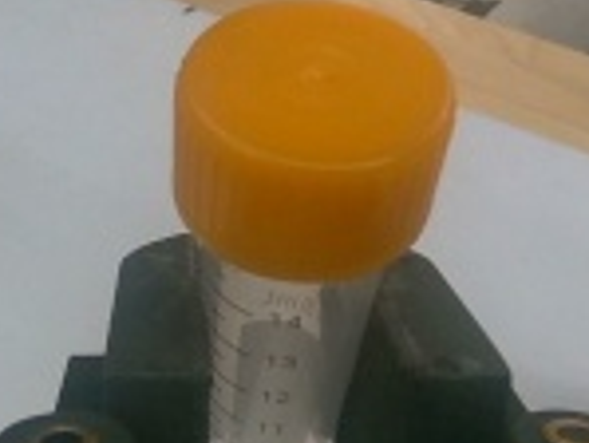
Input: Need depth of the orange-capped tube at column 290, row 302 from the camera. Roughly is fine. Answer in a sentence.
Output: The distance from the camera to the orange-capped tube at column 290, row 302 comes out to 7 cm.
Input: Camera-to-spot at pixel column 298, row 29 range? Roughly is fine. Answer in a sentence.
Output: The distance from the camera to the spot at pixel column 298, row 29 comes out to 6 cm.
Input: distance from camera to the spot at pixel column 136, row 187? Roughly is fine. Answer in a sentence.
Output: Along the camera's viewing axis, the spot at pixel column 136, row 187 is 32 cm out.
